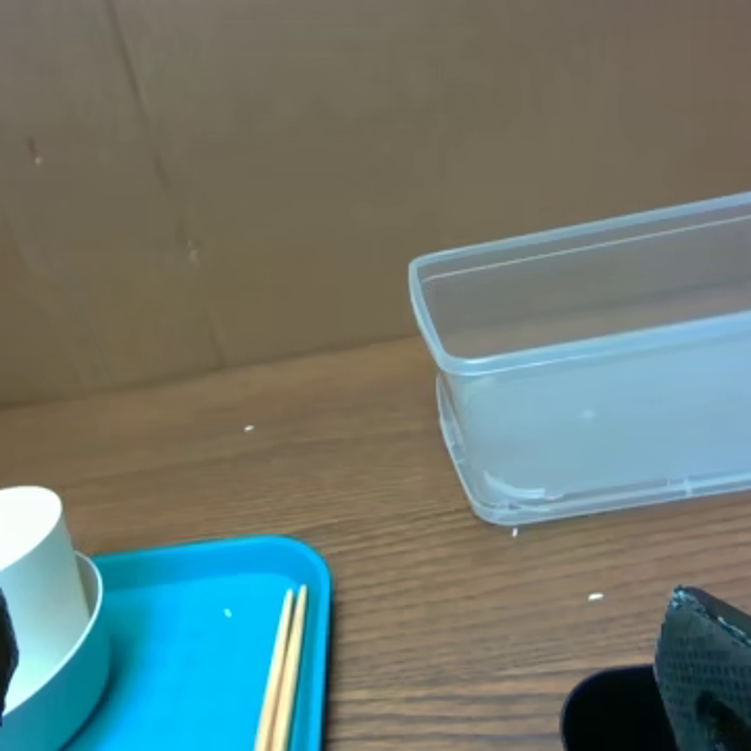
- What is the fingertip distance to the white bowl located at (53, 712)? Tell me briefly.
- That's about 25.3 cm.
- What is the fingertip distance to the teal tray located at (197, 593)? Tell me briefly.
- That's about 30.2 cm.
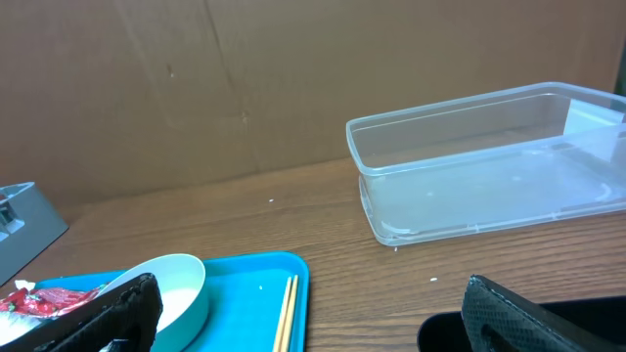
- What is the fingertip distance to the white bowl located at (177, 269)? Tell me briefly.
- That's about 31.7 cm.
- What is the fingertip distance to the chopstick located at (286, 321)? Tell me briefly.
- That's about 23.3 cm.
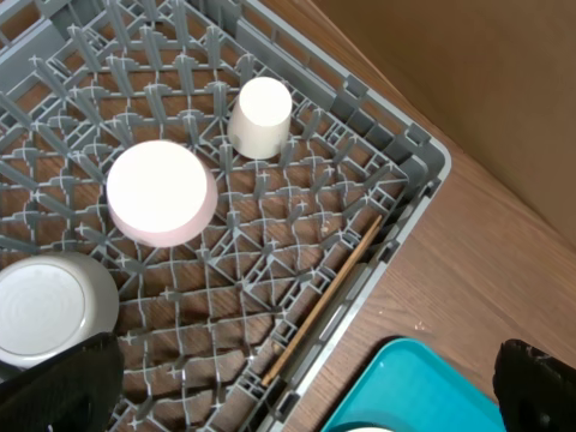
- What is the fingertip distance to the small cup located at (49, 304)? Tell me briefly.
- That's about 35.2 cm.
- What is the fingertip distance to the thin wooden stick? Tell me briefly.
- That's about 42.0 cm.
